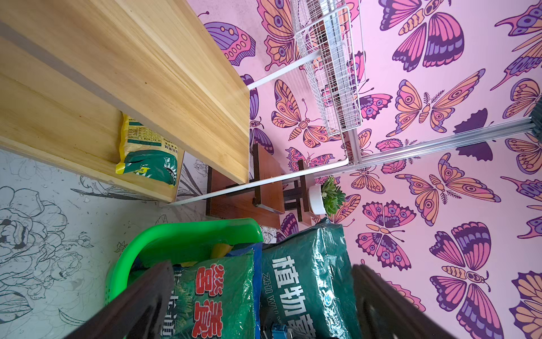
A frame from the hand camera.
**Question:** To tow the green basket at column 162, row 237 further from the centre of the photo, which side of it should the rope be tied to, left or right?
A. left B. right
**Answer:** A

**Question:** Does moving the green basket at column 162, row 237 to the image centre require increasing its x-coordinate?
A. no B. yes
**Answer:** B

